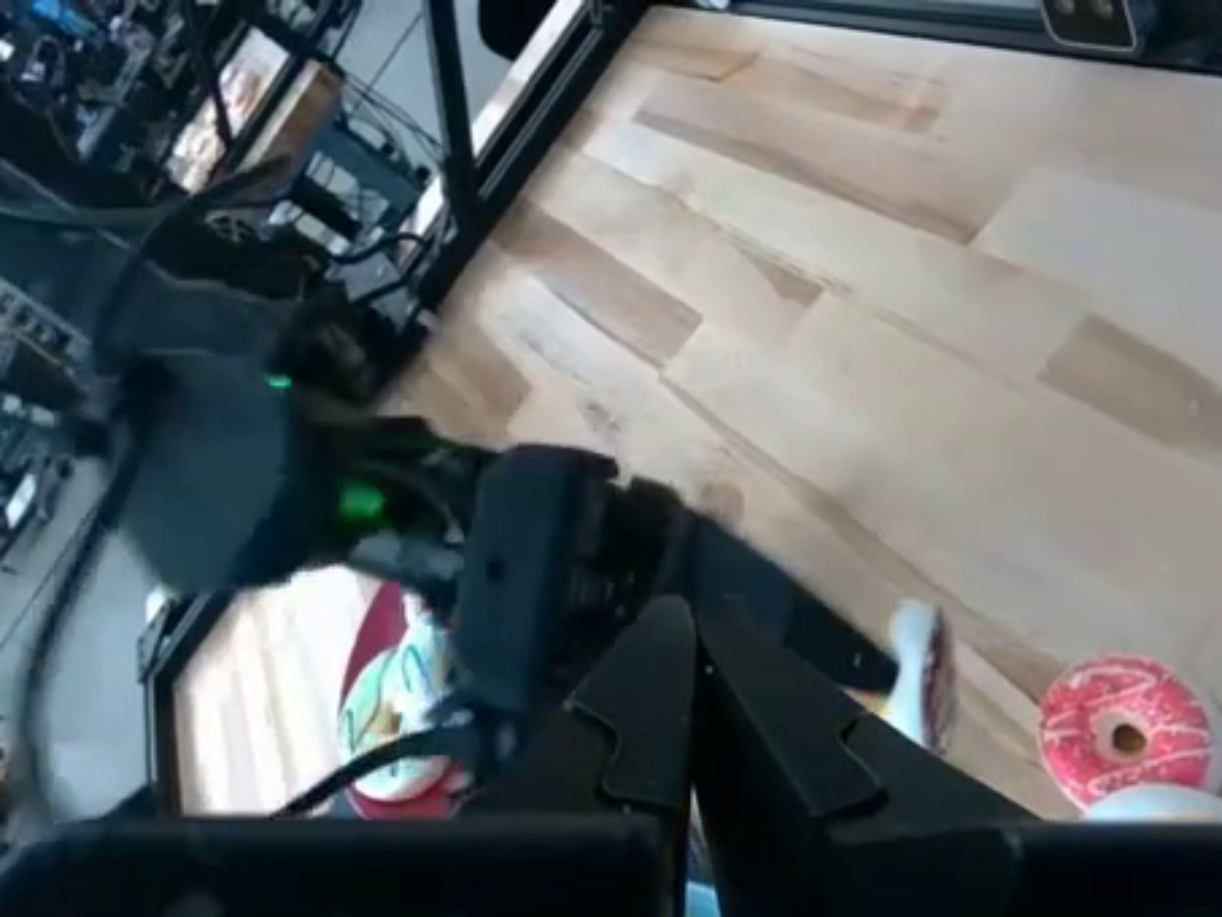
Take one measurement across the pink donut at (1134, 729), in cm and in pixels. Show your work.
Actual size ≈ 3.6 cm
Edge pixels: (1123, 657), (1138, 782)
Size in pixels = √((1138 - 1123)² + (782 - 657)²) = 126 px
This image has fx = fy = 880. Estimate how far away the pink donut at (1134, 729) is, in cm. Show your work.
Distance from the camera = focal length × actual size / size in pixels = 880 × 3.6 / 126 = 25.1 cm
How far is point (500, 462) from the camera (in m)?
0.213
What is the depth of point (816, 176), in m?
0.475
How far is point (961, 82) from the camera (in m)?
0.427
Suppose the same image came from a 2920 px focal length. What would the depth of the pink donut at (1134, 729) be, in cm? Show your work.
Distance from the camera = focal length × actual size / size in pixels = 2920 × 3.6 / 126 = 83.4 cm
